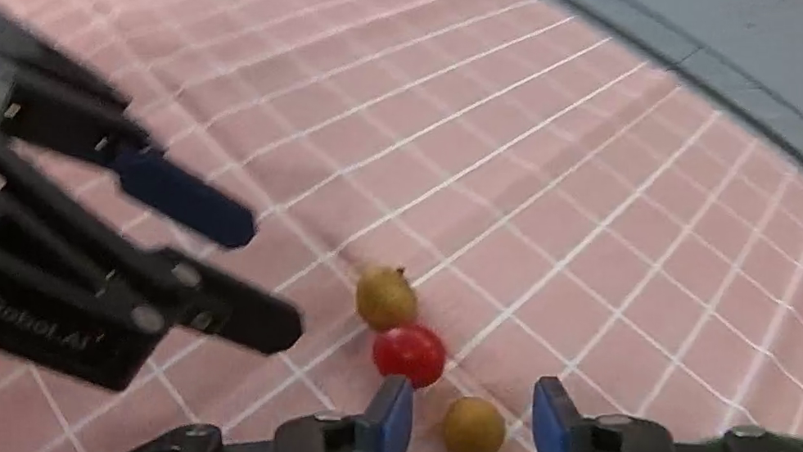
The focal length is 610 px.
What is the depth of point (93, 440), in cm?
19.6
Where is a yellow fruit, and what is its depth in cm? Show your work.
Position in the image: (385, 300)
Endpoints: (374, 266), (393, 327)
Size in pixels = sqrt((393 - 374)^2 + (327 - 266)^2) = 64 px
True size ≈ 2.7 cm
Depth = focal length * true size / size in pixels = 610 * 2.7 / 64 = 25.7 cm
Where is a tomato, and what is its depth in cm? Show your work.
Position in the image: (412, 352)
Endpoints: (375, 339), (444, 366)
Size in pixels = sqrt((444 - 375)^2 + (366 - 339)^2) = 74 px
True size ≈ 3.0 cm
Depth = focal length * true size / size in pixels = 610 * 3.0 / 74 = 24.7 cm
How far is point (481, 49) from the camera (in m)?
0.439
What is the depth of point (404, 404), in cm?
12.9
